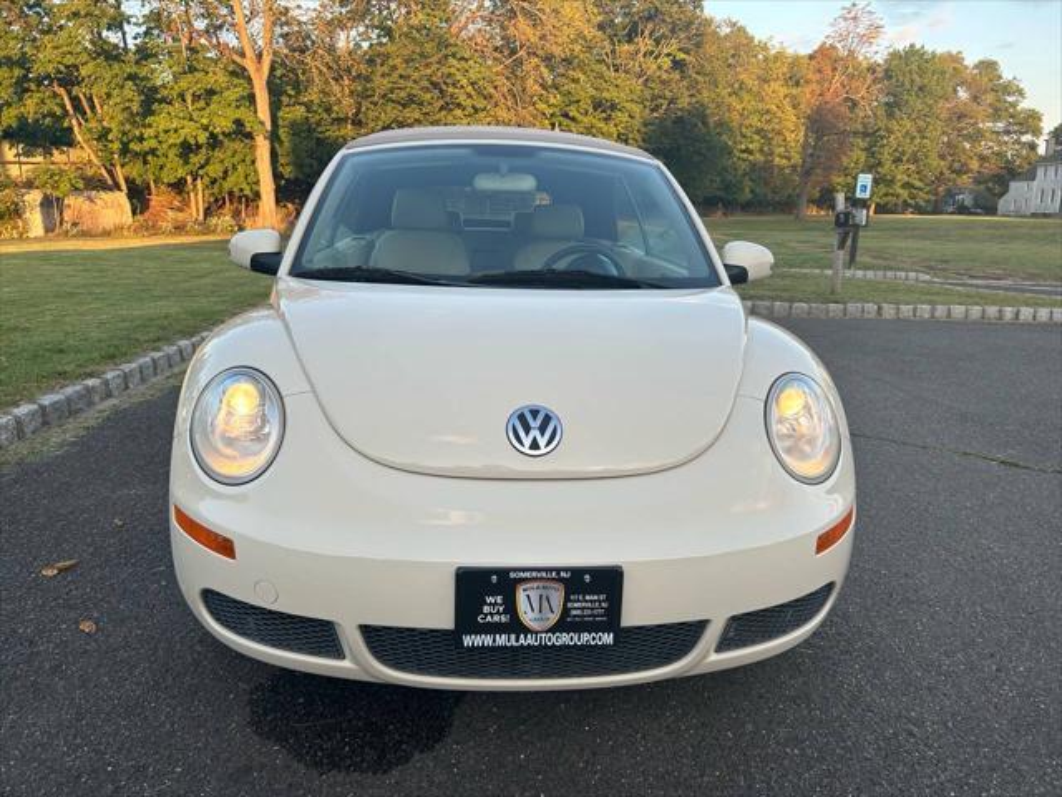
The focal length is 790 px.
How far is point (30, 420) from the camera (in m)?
4.270
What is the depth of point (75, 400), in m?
4.738
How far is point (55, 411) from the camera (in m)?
4.496
